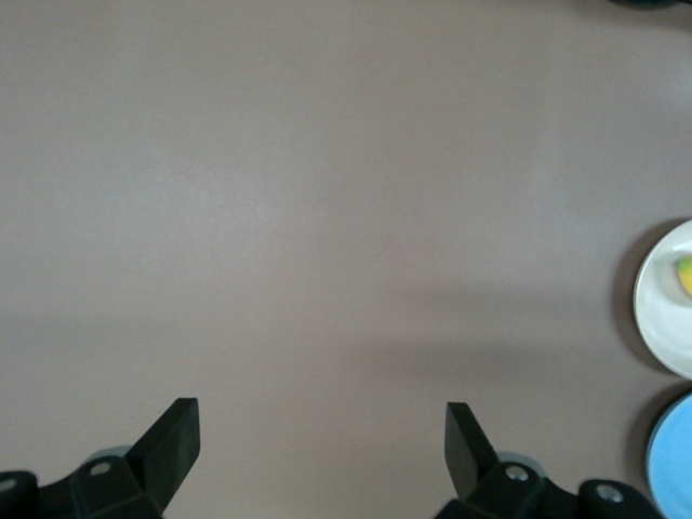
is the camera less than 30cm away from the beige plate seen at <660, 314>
No.
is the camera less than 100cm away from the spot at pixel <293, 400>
Yes.
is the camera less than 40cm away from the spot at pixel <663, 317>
No.
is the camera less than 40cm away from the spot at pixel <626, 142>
No.
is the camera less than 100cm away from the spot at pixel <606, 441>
Yes.
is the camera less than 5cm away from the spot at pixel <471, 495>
No.
